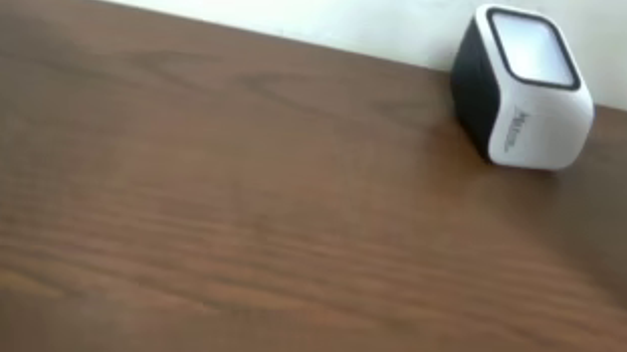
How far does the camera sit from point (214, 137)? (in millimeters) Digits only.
441
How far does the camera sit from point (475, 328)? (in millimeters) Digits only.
352
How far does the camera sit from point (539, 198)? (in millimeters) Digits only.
486
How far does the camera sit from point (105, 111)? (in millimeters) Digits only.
436
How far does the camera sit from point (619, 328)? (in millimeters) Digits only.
384
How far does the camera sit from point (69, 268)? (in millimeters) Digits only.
317
